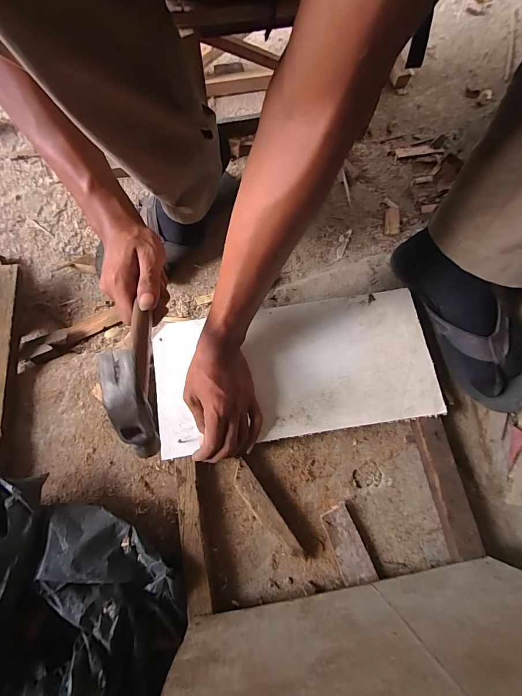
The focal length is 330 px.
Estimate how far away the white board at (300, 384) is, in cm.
42.8
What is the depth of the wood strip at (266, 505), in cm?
39.7
